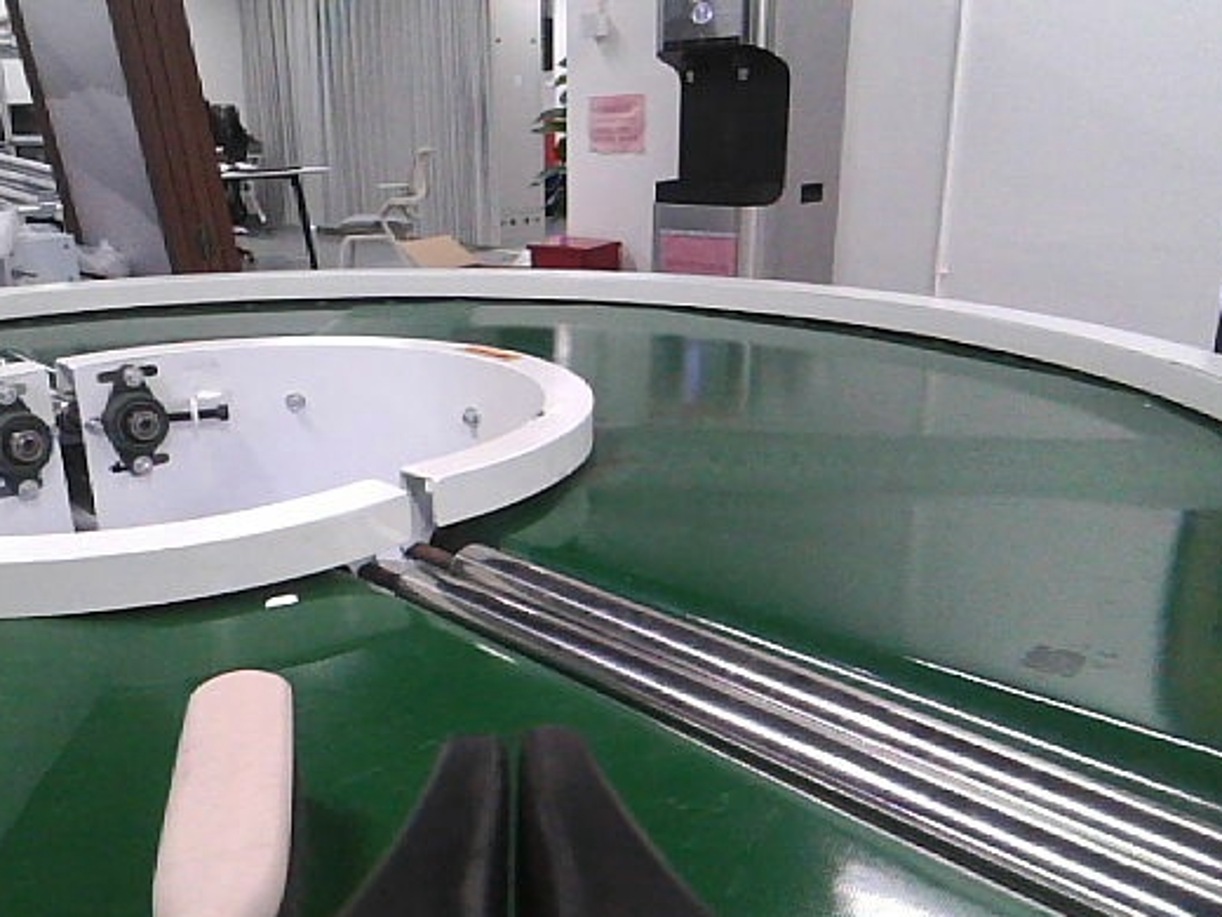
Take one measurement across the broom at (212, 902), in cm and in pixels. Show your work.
Real size: about 3.4 cm
Endpoints: (154, 889), (273, 916)
Apparent size = sqrt((273 - 154)^2 + (916 - 889)^2) = 122 px
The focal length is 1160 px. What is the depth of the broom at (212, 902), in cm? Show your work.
Distance = focal length * real size / apparent size = 1160 * 3.4 / 122 = 32.3 cm
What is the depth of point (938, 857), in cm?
40.4
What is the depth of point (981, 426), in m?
0.91
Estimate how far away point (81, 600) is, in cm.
60.8
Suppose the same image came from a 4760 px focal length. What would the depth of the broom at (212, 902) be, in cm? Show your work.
Distance = focal length * real size / apparent size = 4760 * 3.4 / 122 = 132.7 cm
